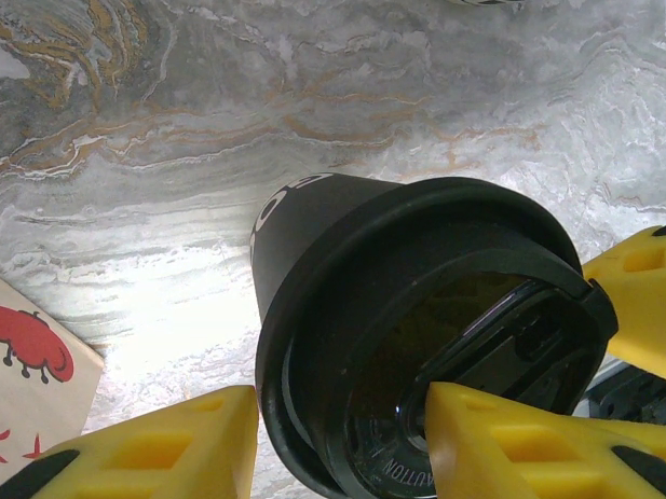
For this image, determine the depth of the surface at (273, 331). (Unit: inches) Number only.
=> 3.4
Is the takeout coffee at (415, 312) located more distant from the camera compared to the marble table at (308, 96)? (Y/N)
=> N
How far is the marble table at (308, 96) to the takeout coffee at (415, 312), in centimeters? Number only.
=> 12.6
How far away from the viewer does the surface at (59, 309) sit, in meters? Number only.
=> 0.174
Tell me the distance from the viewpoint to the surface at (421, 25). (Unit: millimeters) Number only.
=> 188
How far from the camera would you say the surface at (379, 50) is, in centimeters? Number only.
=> 18.5
